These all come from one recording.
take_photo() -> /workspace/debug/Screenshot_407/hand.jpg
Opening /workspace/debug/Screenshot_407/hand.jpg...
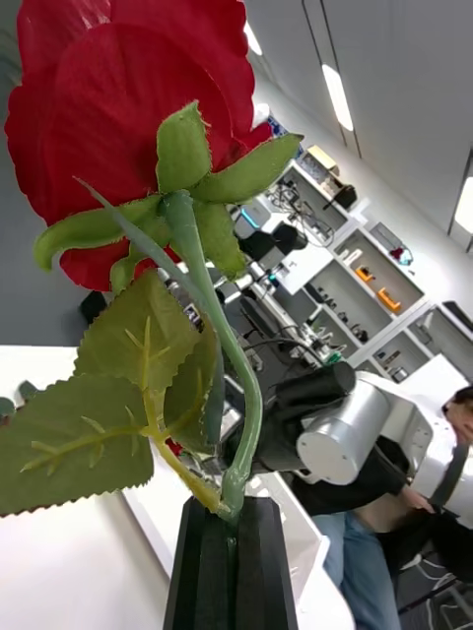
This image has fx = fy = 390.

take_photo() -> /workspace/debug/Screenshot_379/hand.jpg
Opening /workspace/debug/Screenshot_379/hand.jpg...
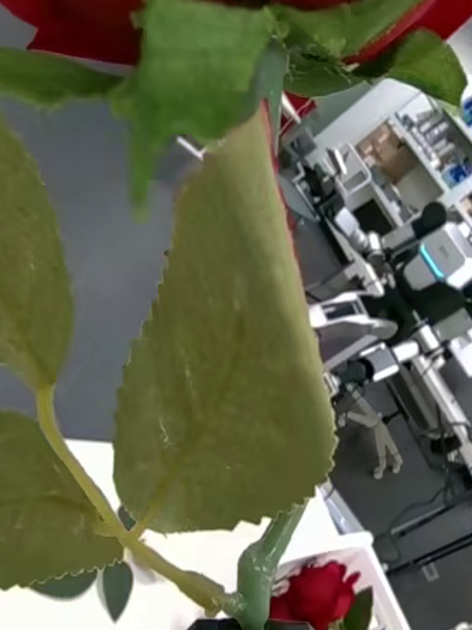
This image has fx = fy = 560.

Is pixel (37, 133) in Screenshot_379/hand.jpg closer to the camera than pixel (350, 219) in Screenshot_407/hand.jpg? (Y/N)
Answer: Y
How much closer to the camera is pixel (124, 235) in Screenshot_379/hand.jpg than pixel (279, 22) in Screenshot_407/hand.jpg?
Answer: 1.73 m
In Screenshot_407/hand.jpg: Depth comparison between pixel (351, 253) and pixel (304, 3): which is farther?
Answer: pixel (351, 253)
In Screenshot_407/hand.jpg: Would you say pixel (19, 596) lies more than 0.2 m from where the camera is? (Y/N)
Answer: Y
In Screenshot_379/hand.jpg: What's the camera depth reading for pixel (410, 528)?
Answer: 3.02 m
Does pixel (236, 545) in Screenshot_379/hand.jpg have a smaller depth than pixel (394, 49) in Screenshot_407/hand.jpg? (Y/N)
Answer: Y
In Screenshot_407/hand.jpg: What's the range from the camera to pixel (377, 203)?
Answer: 5.55 m
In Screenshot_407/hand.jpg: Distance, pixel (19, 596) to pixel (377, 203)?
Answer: 5.95 m
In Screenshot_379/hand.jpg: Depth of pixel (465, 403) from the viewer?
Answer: 2.85 m
